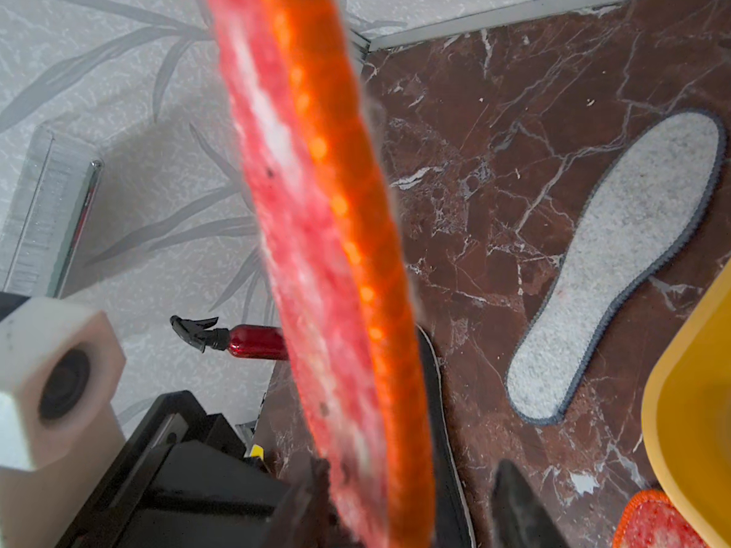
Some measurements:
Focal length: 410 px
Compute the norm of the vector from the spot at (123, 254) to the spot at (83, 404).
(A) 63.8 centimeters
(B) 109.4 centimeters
(A)
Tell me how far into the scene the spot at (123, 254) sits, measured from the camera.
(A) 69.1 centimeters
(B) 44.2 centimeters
(A)
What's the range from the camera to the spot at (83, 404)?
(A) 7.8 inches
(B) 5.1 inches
(B)
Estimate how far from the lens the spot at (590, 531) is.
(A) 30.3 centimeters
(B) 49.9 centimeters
(A)
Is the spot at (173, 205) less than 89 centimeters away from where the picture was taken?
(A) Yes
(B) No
(A)
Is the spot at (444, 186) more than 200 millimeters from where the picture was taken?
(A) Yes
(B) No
(A)
